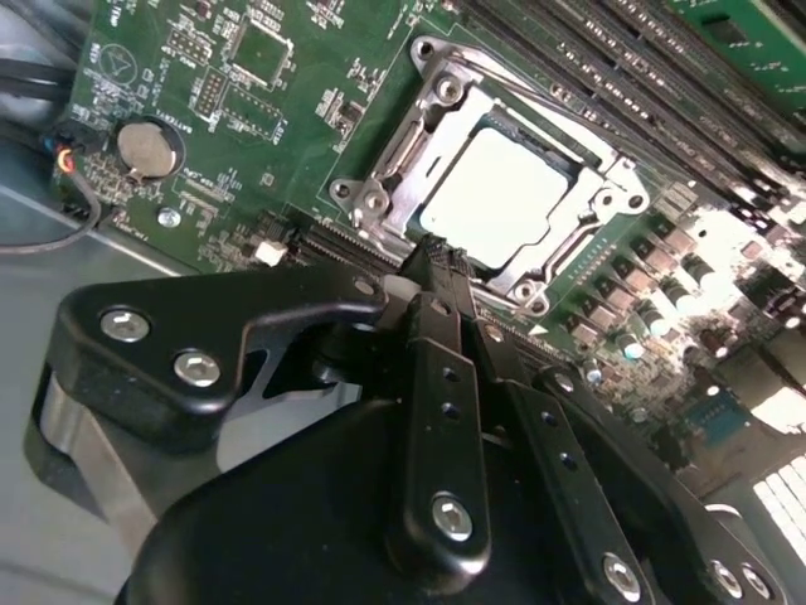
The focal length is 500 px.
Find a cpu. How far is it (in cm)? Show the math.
Pixel: (494, 192)
Endpoints: (450, 172), (543, 231)
Span in pixels = sqrt((543 - 450)**2 + (231 - 172)**2) = 110 px
Real span ~ 4.1 cm
Depth = focal length * real span / span in pixels = 500 * 4.1 / 110 = 18.6 cm
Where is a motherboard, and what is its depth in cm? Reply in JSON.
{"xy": [271, 114], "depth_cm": 17.3}
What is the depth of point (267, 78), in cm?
16.7
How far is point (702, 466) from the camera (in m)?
0.229
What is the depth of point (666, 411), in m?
0.241
